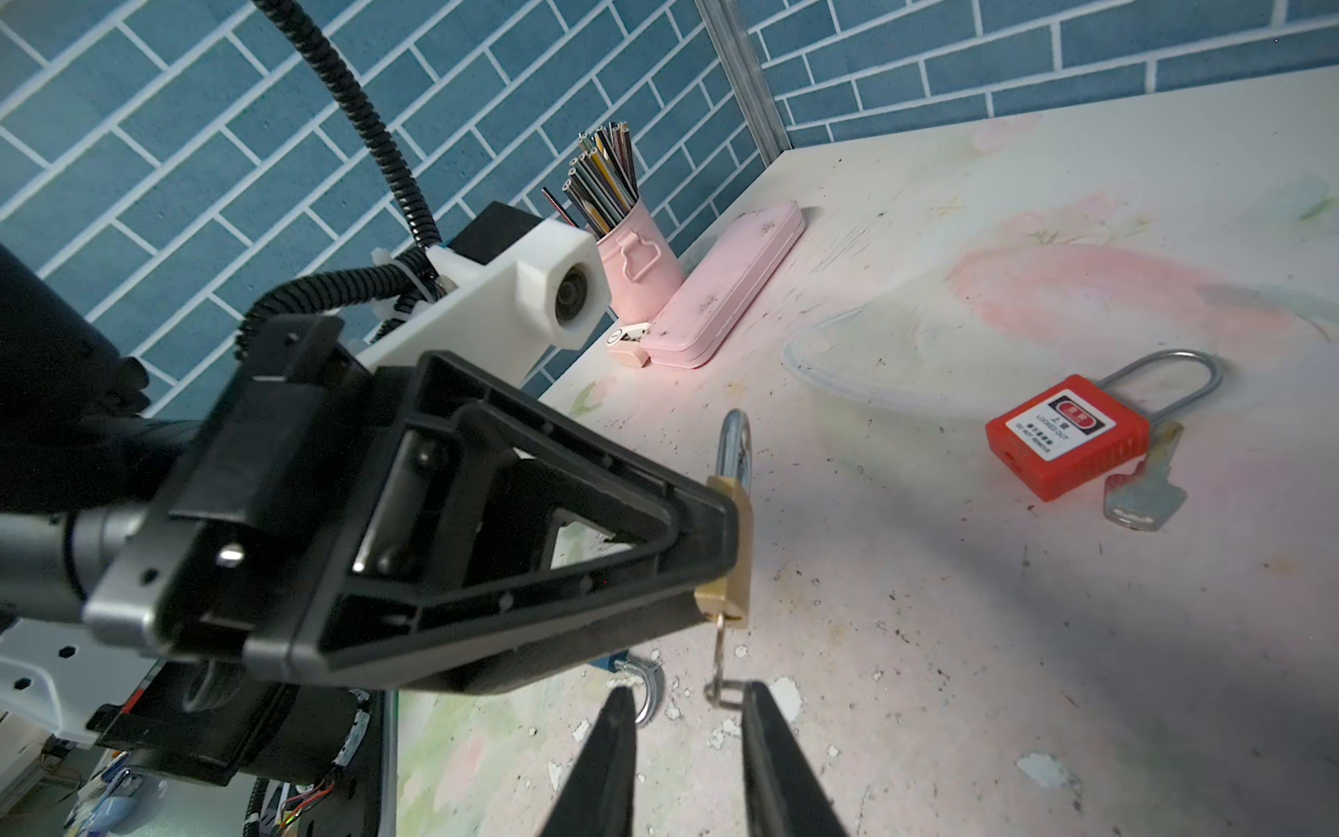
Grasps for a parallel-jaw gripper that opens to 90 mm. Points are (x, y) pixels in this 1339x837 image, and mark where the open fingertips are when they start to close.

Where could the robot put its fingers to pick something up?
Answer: [[992, 483], [1137, 408]]

